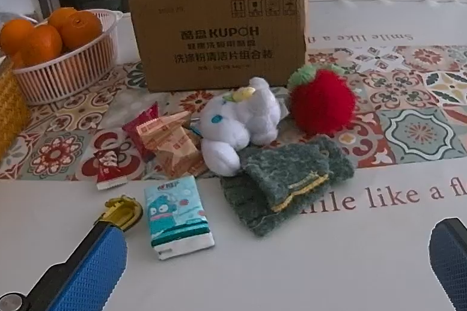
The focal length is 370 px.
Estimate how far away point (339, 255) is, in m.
0.299
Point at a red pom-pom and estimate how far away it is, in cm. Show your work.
Pixel: (323, 105)
Edges: (297, 124), (348, 86)
Apparent span = sqrt((348 - 297)^2 + (124 - 86)^2) = 64 px
Physical span: about 7.4 cm
Depth = focal length * physical span / apparent span = 370 * 7.4 / 64 = 42.8 cm
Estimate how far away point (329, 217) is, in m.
0.334
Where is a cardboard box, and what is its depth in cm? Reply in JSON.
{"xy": [212, 23], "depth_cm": 45.9}
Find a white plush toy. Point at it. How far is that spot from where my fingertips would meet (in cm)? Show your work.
Where the fingertips would meet: at (279, 218), depth: about 12.9 cm
White plush toy: at (246, 116), depth: about 38.5 cm
Forward = object depth - fingertip depth = 38.5 - 12.9 = 25.6 cm
Right of the fingertips: about -3.3 cm
Down from the fingertips: about -3.6 cm
Straight-line distance = sqrt(forward^2 + right^2 + down^2) = sqrt(25.6^2 + (-3.3)^2 + (-3.6)^2) = 26.1 cm
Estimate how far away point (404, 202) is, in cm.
34.1
